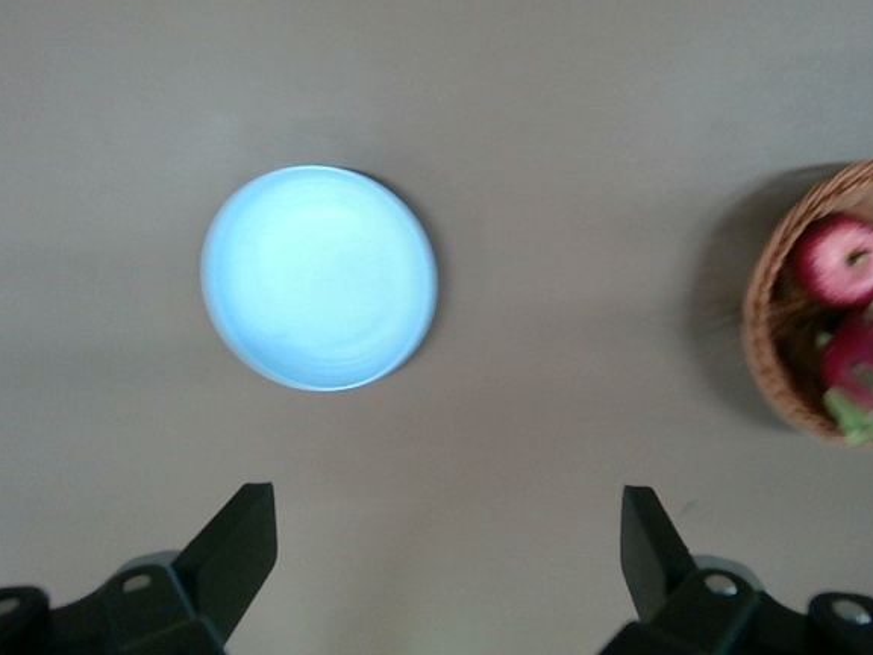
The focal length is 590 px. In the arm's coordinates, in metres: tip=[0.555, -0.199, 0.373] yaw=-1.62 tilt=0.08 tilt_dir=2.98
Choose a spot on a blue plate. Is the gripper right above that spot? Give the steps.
Blue plate: at (317, 260)
Spot straight below the gripper: (478, 295)
Error right in the image ≈ -0.142 m
Error up in the image ≈ 0.036 m
Image right, in the arm's axes = (cos(yaw), sin(yaw)) = (cos(-1.62), sin(-1.62)) = (-0.049, -0.999)
Image up, in the arm's axes = (-sin(yaw), cos(yaw)) = (0.999, -0.049)
Move = error right * image right + error up * image up = -0.142 * (-0.049, -0.999) + 0.036 * (0.999, -0.049) = (0.043, 0.140) m
New position = tip + move = (0.555, -0.199) + (0.043, 0.140) = (0.598, -0.059) m
Distance to move = sqrt(0.043^2 + 0.140^2) = 0.146 m
Lined up (within 0.02 m)? 0.146 >= 0.02, so no
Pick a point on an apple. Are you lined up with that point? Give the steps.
Apple: at (846, 256)
Spot straight below the gripper: (478, 295)
Error right in the image ≈ 0.278 m
Error up in the image ≈ 0.040 m
Image right, in the arm's axes = (cos(yaw), sin(yaw)) = (cos(-1.62), sin(-1.62)) = (-0.049, -0.999)
Image up, in the arm's axes = (-sin(yaw), cos(yaw)) = (0.999, -0.049)
Move = error right * image right + error up * image up = 0.278 * (-0.049, -0.999) + 0.040 * (0.999, -0.049) = (0.026, -0.280) m
New position = tip + move = (0.555, -0.199) + (0.026, -0.280) = (0.581, -0.479) m
Distance to move = sqrt(0.026^2 + (-0.280)^2) = 0.281 m
Lined up (within 0.02 m)? 0.281 >= 0.02, so no
